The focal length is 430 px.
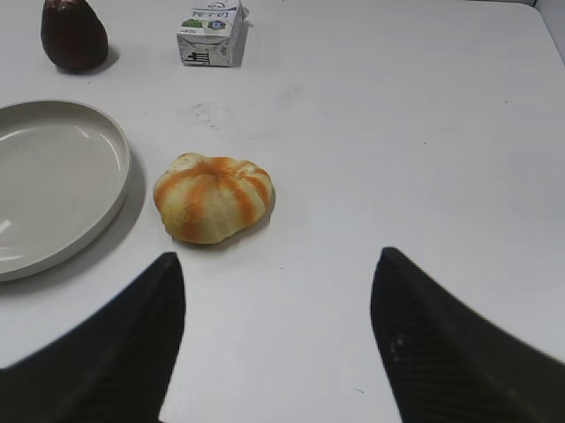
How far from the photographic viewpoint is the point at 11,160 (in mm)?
442

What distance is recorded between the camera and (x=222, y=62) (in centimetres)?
53.0

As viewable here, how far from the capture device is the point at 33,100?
48.7 cm

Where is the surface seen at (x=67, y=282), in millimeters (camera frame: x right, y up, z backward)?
(-182, -73, -367)

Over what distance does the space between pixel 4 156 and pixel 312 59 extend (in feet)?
1.170

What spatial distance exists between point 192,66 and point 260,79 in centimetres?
9.2

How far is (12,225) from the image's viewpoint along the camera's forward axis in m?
0.397

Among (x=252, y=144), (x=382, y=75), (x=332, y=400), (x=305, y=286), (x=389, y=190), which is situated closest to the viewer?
(x=332, y=400)

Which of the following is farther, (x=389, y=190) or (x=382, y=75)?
(x=382, y=75)

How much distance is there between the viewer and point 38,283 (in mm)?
368

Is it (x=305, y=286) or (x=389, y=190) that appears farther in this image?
(x=389, y=190)

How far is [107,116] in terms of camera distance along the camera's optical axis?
0.439 m

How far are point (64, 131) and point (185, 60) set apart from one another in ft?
0.545

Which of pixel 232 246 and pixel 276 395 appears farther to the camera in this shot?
pixel 232 246

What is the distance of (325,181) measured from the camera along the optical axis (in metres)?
0.417

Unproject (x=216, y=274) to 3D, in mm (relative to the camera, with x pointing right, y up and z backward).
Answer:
(-57, -66, -363)

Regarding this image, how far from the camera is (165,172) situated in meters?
0.430

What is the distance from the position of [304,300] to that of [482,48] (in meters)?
0.394

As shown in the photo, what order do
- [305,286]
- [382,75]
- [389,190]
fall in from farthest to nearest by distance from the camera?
[382,75] > [389,190] > [305,286]

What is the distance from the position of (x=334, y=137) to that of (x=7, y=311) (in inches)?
13.09

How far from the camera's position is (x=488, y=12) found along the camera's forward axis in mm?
581

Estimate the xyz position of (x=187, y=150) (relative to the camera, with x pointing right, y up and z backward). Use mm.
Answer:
(-101, 48, -454)

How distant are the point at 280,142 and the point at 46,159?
23.8 centimetres
